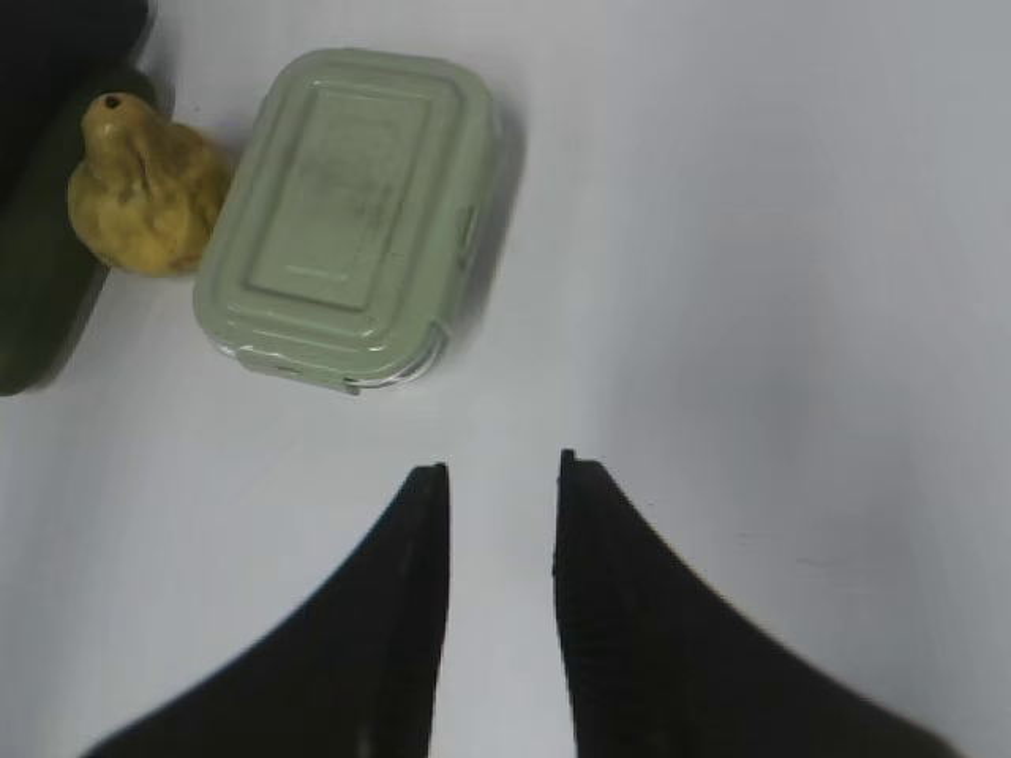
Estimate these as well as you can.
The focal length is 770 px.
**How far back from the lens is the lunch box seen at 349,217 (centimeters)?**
roughly 31.0 centimeters

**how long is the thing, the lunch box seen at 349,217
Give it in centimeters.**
roughly 14.7 centimeters

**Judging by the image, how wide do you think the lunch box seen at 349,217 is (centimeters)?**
roughly 10.5 centimeters

